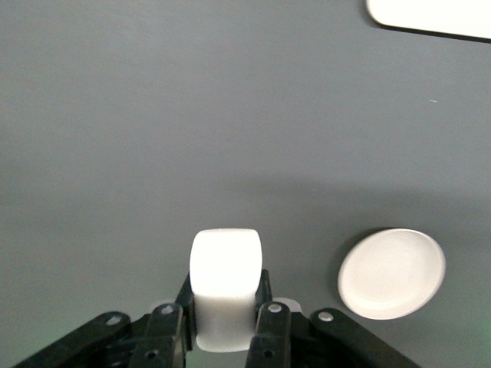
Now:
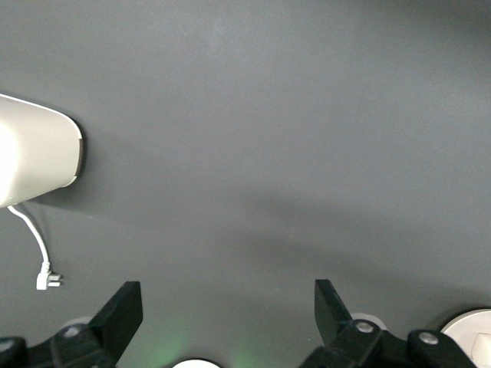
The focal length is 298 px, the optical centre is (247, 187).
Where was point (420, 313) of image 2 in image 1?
[322, 248]
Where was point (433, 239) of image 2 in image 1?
[317, 163]
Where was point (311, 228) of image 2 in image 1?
[179, 172]
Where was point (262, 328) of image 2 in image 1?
[159, 293]
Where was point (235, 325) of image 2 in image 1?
[129, 295]
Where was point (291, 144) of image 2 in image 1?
[130, 78]
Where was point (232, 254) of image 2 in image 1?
[101, 218]
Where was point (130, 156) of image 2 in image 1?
out of view
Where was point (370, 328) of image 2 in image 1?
on the gripper
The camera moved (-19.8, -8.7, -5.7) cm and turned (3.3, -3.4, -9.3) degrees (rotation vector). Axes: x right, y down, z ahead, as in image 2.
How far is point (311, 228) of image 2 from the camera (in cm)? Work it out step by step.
Match in image 1: (179, 172)
Lens distortion: small
Without the rotation = (179, 172) rotated by (-3.3, 3.4, 9.3) degrees = (199, 180)
Shift in x = 199 - 311 = -112 px
Pixels from centre = 199 - 247 = -48 px
Depth = (focal length × move right - pixels from centre × move ahead) / shift = (298 × (-19.8) - (-48) × (-5.7)) / (-112) = (-5900.4 - 273.6) / (-112) = -6174 / (-112) = 55.1 cm
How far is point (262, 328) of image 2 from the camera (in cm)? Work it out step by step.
Match in image 1: (159, 293)
Lens distortion: small
Without the rotation = (159, 293) rotated by (-3.3, 3.4, 9.3) degrees = (159, 296)
Shift in x = 159 - 262 = -103 px
Pixels from centre = 159 - 247 = -88 px
Depth = (focal length × move right - pixels from centre × move ahead) / shift = (298 × (-19.8) - (-88) × (-5.7)) / (-103) = (-5900.4 - 501.6) / (-103) = -6402 / (-103) = 62.2 cm
